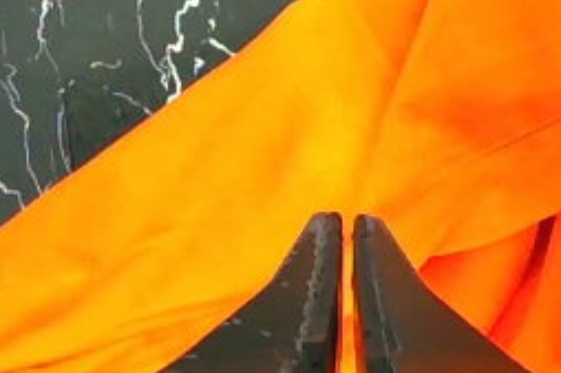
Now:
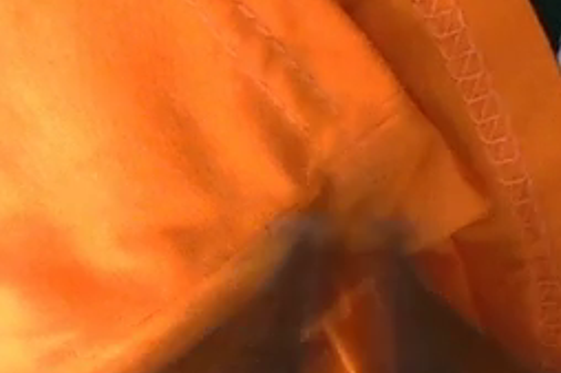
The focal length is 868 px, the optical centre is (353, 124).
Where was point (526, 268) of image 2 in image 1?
out of view
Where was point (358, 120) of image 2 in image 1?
out of view
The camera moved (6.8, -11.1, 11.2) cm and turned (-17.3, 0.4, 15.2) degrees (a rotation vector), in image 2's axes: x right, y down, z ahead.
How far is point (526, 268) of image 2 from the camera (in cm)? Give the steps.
In image 1: out of view, so can't triangulate
Depth ≈ 14.0 cm
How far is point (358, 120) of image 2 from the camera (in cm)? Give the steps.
In image 1: out of view, so can't triangulate
Depth ≈ 12.8 cm
